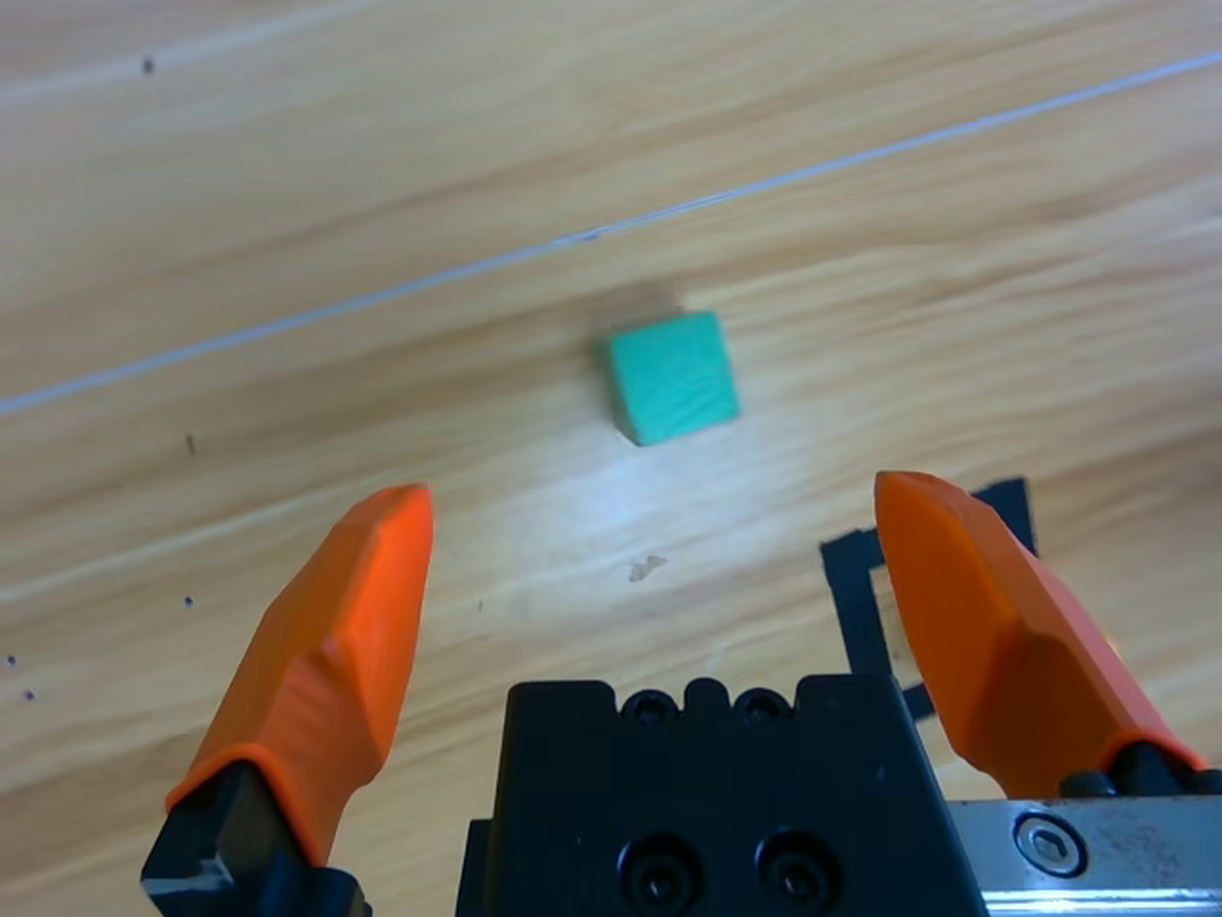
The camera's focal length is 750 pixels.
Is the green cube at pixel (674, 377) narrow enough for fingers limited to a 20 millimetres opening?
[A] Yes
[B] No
[B] No
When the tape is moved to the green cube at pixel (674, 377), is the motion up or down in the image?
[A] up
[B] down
[A] up
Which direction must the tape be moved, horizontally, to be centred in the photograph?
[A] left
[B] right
[A] left
